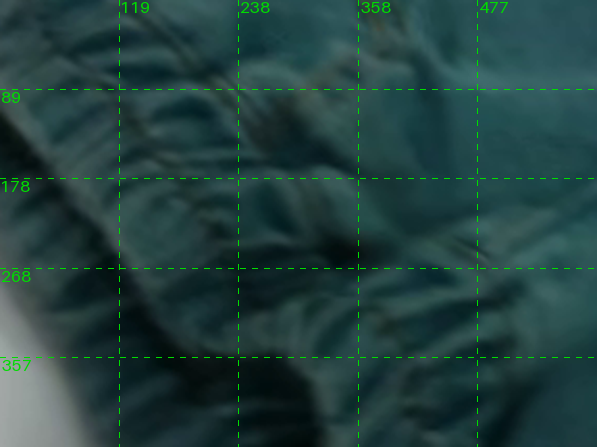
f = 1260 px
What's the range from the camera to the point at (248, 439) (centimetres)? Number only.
21.9
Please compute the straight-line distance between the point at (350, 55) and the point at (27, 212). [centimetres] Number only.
8.3
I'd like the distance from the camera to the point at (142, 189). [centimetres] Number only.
23.8
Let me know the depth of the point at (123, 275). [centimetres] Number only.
23.5
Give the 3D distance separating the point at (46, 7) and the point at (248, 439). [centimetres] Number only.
10.0
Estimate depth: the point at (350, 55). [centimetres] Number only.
28.1
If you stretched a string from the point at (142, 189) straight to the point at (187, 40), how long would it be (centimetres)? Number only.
4.3
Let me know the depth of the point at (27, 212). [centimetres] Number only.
23.7
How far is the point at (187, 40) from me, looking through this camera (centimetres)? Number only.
26.6
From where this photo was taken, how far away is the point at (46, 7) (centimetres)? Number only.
26.0
